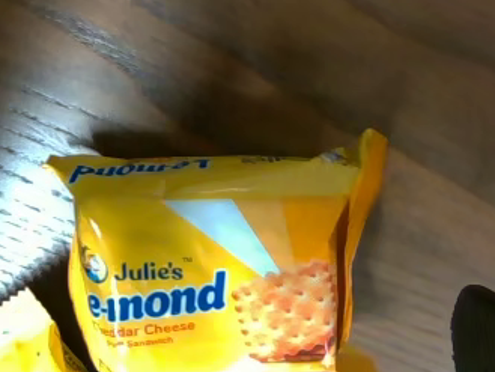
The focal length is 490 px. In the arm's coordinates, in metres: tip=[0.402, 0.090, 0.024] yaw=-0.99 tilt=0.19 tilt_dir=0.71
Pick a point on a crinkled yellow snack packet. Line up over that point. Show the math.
Crinkled yellow snack packet: pixel (218, 235)
Where the gripper would land: (209, 298)
Offset right in the image ~ 0.002 m
Offset up in the image ~ 0.014 m
Image right, in the arm's axes = (cos(yaw), sin(yaw)) = (cos(-0.99), sin(-0.99)) = (0.549, -0.836)
Image up, in the arm's axes = (-sin(yaw), cos(yaw)) = (0.836, 0.549)
Move = offset right * image right + offset up * image up = 0.002 * (0.549, -0.836) + 0.014 * (0.836, 0.549) = (0.013, 0.006) m
New position = tip + move = (0.402, 0.090) + (0.013, 0.006) = (0.415, 0.096) m
Length of the move = sqrt(0.013**2 + 0.006**2) = 0.014 m
Lined up already (within 0.02 m)? 0.014 < 0.02, so yes
